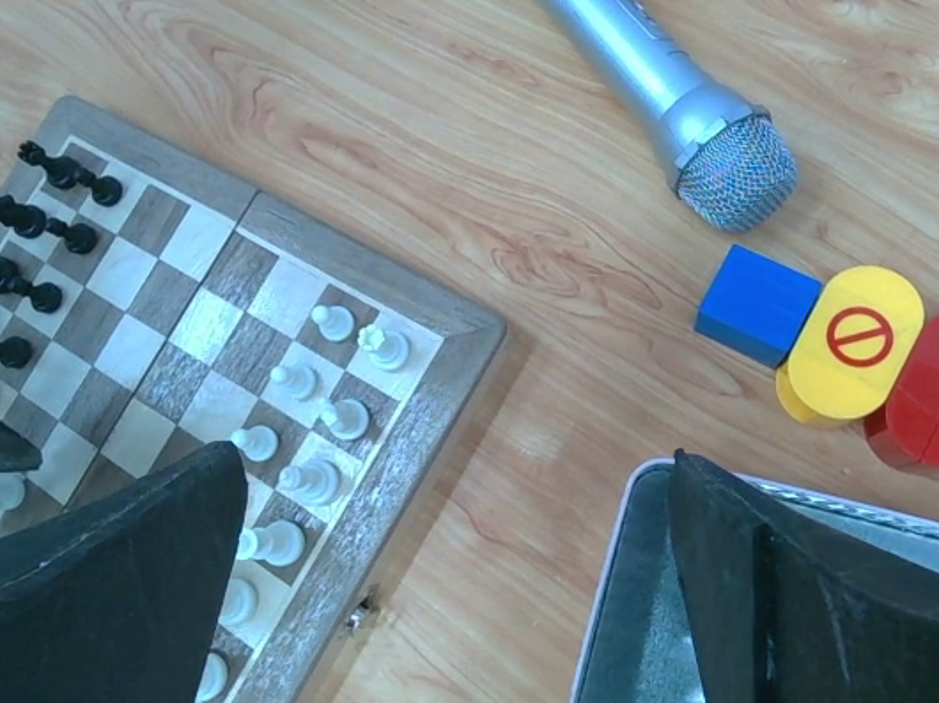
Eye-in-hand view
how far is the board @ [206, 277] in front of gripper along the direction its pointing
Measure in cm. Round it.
19 cm
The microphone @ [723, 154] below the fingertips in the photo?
No
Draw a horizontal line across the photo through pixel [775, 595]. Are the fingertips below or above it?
Above
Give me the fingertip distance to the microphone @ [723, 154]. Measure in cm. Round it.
21 cm
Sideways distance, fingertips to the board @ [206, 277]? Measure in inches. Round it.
Left 5 in
